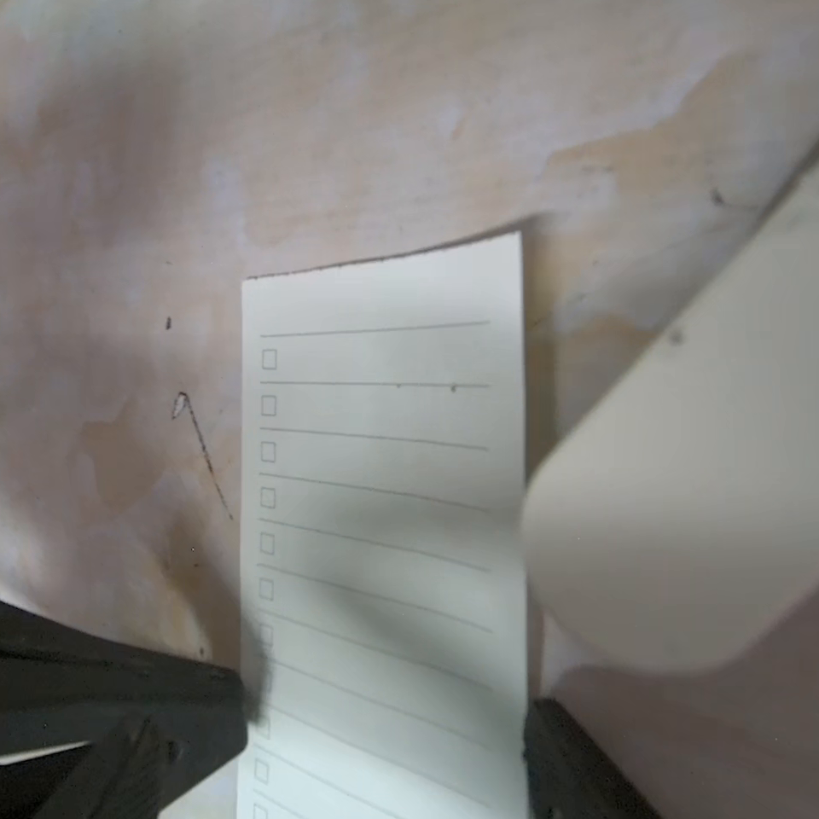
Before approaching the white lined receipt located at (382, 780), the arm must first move 0.7cm right and 2.7cm down.
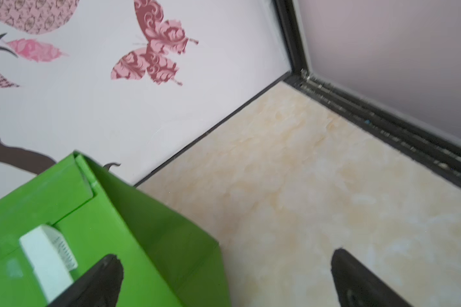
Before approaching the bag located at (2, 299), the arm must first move 15.8cm left and 7.2cm down.
